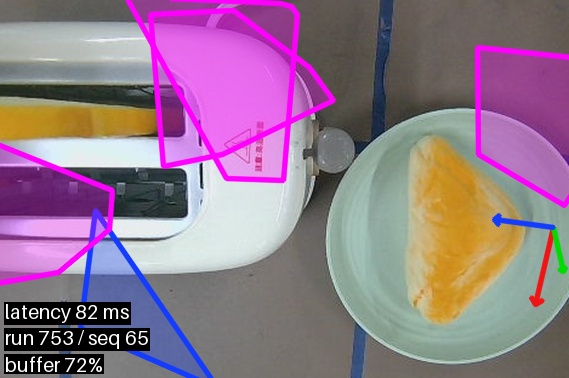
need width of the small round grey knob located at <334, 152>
Approximately 2.1 cm.
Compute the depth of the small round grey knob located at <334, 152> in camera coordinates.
It's roughly 30.8 cm from the lens.
